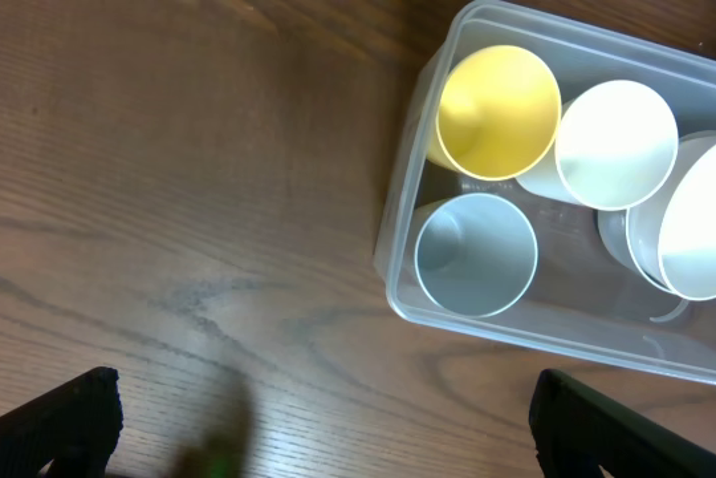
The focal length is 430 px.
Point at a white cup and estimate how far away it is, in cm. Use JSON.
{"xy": [471, 250], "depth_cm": 32.5}
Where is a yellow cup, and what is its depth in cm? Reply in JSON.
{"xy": [497, 120], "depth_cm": 30.2}
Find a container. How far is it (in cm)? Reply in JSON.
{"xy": [592, 314], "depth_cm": 36.4}
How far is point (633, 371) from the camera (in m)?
0.375
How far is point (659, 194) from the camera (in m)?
0.282
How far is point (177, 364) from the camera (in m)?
0.340
